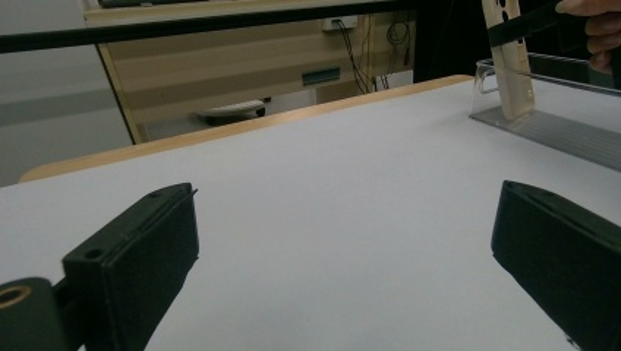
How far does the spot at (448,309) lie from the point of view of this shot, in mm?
186 mm
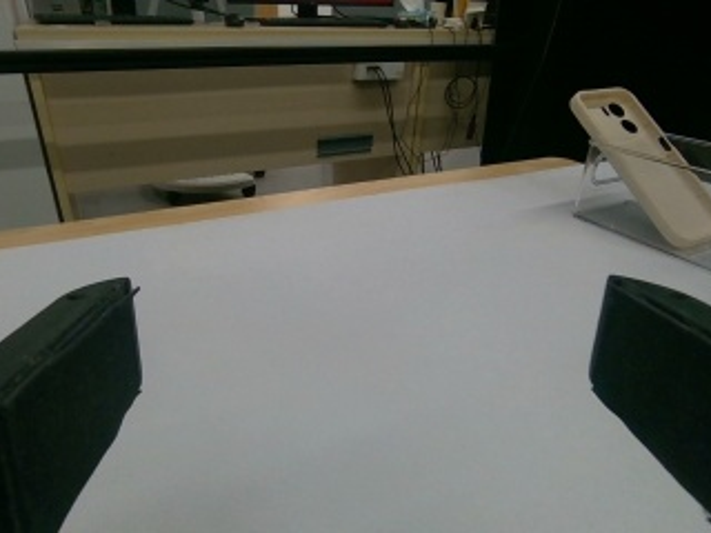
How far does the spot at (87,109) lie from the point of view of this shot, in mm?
1214 mm
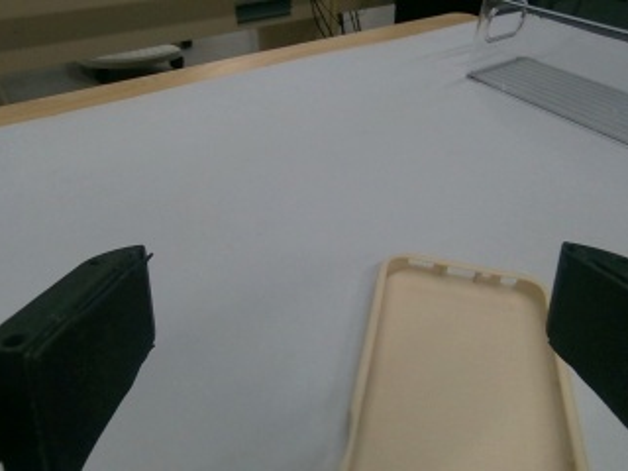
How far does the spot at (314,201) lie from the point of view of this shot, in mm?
265 mm
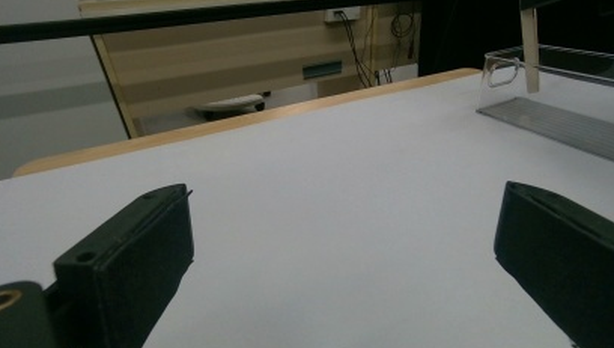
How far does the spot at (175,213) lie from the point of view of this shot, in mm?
80 mm
